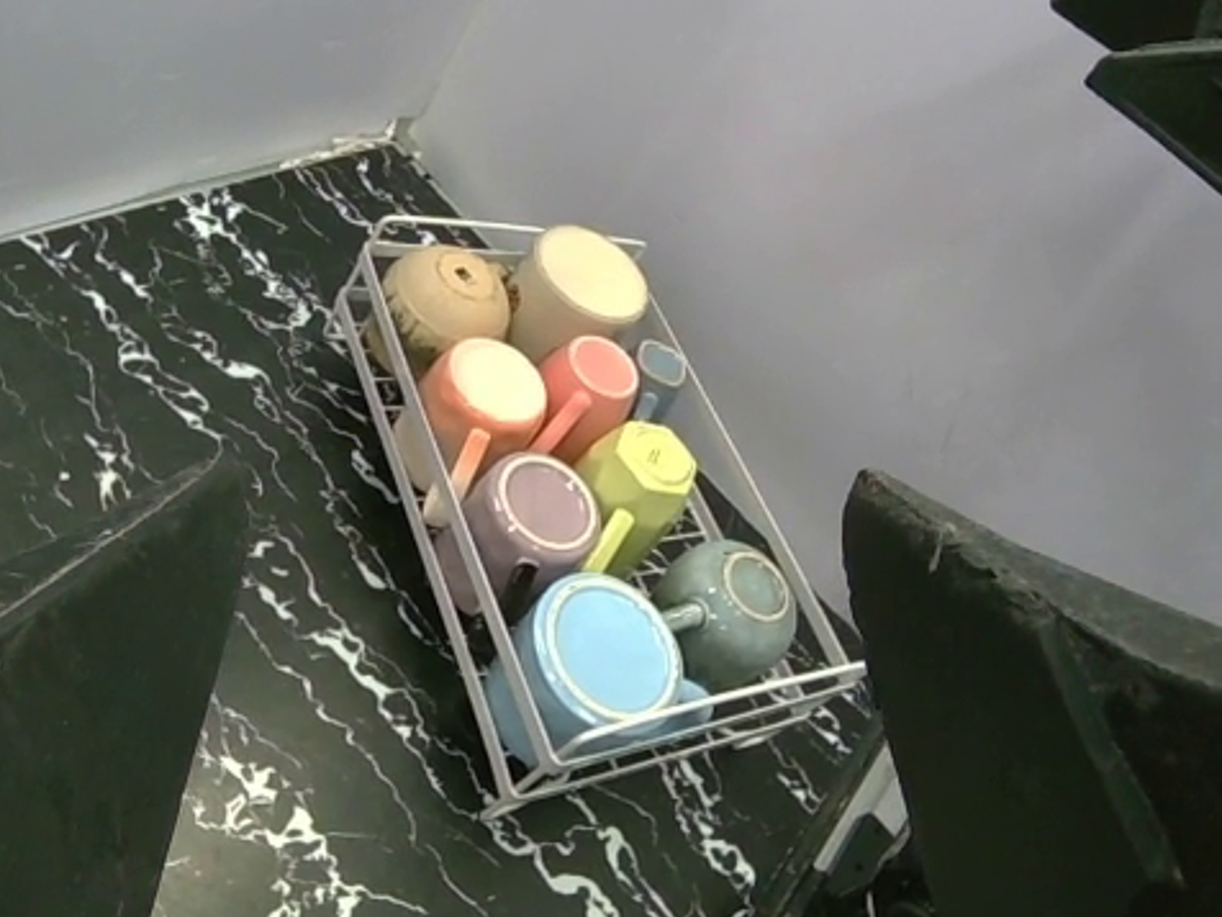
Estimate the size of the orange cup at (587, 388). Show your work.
Actual size ≈ 8.5 cm
Edges: (581, 455), (593, 337)
Size in the image = √((593 - 581)² + (455 - 337)²) = 119 px
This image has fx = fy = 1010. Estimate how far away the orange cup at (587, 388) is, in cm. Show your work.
Depth = focal length · actual size / size in the image = 1010 · 8.5 / 119 = 72.1 cm
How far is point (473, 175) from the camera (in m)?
1.063
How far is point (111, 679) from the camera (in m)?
0.105
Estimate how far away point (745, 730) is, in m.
0.763
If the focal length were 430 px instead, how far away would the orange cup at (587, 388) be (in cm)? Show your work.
Depth = focal length · actual size / size in the image = 430 · 8.5 / 119 = 30.7 cm
